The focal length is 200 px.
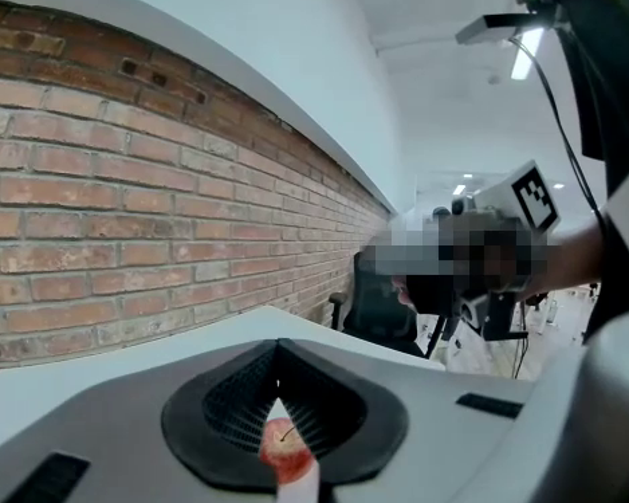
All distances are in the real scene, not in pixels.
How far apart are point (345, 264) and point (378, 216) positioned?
1132 millimetres

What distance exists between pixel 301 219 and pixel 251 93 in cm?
51.3

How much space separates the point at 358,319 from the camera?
1.326m

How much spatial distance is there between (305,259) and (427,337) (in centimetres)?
221.0

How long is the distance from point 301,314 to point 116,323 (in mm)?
788

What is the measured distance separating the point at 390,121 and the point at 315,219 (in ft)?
5.719

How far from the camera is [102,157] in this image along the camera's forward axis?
22.6 cm

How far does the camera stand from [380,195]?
5.870ft

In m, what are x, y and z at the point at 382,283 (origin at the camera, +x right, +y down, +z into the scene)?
(0.485, 0.225, 1.416)

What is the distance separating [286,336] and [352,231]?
1.101 metres

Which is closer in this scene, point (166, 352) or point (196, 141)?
point (166, 352)

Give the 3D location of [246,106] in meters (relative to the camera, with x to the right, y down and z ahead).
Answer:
(-0.190, -0.438, 0.503)

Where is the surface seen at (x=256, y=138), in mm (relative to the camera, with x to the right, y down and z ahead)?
(-172, -357, 566)

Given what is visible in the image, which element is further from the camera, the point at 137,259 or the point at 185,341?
the point at 185,341

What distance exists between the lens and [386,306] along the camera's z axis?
1340 millimetres

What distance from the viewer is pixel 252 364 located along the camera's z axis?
85 millimetres

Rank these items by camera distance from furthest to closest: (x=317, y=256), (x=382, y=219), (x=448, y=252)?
1. (x=382, y=219)
2. (x=317, y=256)
3. (x=448, y=252)

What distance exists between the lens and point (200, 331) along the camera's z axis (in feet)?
1.494

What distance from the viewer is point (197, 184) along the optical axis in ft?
1.386

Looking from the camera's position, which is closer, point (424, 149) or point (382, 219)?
point (382, 219)

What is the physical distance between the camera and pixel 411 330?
125.9cm

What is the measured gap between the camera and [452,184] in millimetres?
3527

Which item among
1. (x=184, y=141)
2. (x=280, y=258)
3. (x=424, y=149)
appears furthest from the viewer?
(x=424, y=149)
